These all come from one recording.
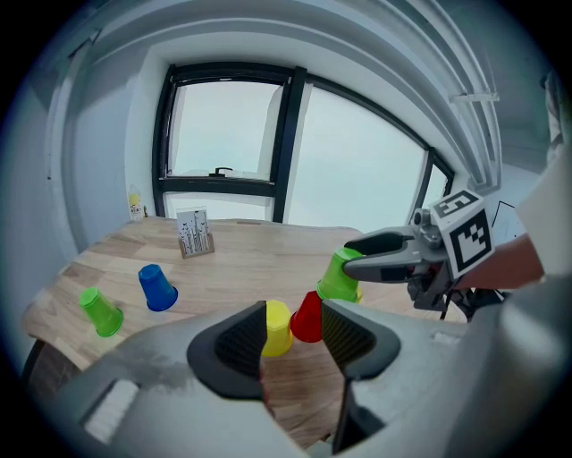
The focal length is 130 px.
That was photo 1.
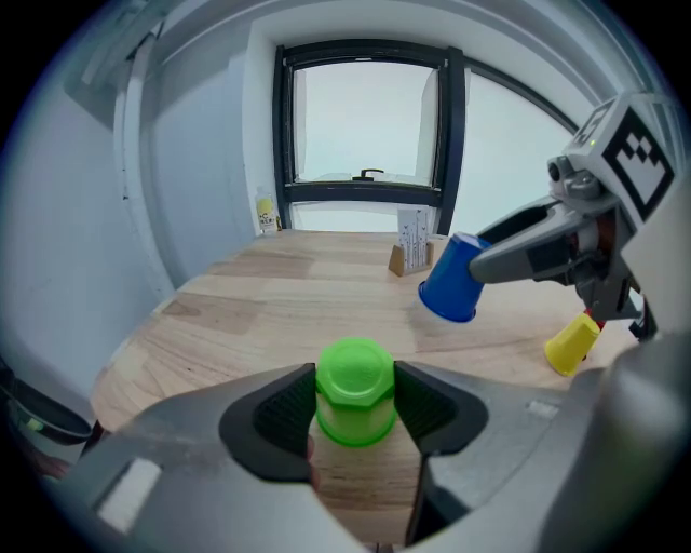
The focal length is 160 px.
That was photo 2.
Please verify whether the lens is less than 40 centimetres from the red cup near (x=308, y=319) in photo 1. Yes.
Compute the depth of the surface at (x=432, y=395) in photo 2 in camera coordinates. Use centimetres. 6.6
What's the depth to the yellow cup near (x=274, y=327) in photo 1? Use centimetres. 15.1
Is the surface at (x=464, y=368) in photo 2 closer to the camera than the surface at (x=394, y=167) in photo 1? Yes.
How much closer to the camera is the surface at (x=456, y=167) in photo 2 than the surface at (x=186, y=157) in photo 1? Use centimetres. 12.5
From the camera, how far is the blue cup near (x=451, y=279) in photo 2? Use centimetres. 14.0
